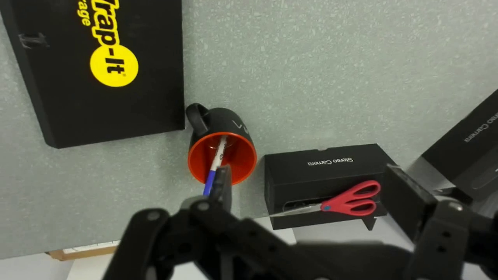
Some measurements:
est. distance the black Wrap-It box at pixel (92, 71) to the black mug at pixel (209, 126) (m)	0.146
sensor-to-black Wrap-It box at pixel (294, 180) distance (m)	0.422
